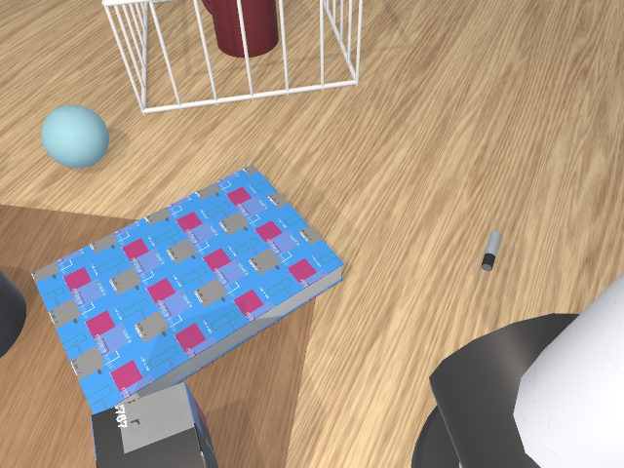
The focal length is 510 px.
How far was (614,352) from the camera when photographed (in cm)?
20.0

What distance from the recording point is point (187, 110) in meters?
0.66

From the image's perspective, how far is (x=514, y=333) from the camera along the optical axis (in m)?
0.29

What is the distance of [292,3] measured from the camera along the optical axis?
2.684ft

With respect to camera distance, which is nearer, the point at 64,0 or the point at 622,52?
the point at 622,52

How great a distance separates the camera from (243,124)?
25.13 inches

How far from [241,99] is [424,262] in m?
0.33

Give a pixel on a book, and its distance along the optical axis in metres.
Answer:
(183, 287), 0.459 metres

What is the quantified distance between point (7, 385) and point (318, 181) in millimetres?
353

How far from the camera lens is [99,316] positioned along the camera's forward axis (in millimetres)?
443

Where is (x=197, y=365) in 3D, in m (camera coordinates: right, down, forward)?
(-0.097, 0.111, 0.434)

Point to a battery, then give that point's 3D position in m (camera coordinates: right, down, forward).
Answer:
(490, 251), at (0.173, 0.016, 0.496)

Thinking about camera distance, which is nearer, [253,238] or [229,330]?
[229,330]

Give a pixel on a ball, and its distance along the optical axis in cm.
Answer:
(75, 136), 54.7 cm

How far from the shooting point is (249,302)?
1.467 feet

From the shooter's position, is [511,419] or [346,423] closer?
[511,419]

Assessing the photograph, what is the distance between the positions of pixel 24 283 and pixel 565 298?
20.22 inches

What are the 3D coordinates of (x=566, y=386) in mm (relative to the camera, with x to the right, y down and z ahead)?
(113, 68, 227)

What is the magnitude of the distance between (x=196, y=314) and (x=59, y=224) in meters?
0.21

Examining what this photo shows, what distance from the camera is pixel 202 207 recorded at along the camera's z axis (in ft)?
1.70
